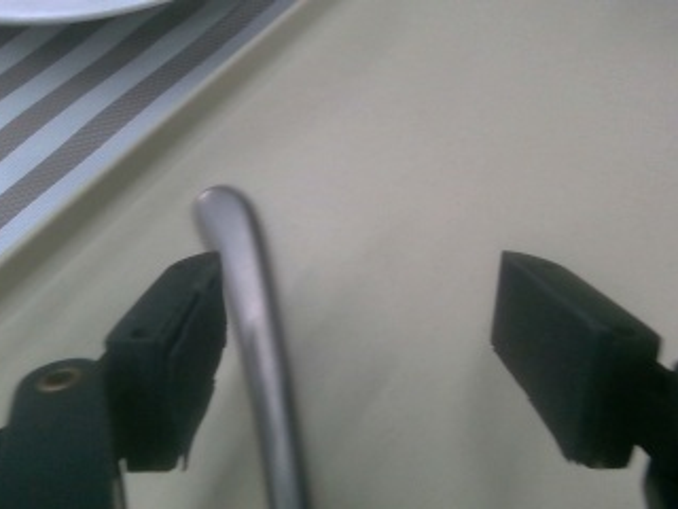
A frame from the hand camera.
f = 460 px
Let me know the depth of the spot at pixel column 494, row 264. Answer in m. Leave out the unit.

0.150

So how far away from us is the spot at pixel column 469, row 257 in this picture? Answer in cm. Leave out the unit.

15.0

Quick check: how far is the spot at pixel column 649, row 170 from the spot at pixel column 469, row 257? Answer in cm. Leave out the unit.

8.0

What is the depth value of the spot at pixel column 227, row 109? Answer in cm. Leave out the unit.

16.2

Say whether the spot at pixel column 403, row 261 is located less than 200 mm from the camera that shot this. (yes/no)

yes

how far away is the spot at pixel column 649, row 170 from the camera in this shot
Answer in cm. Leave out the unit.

17.1

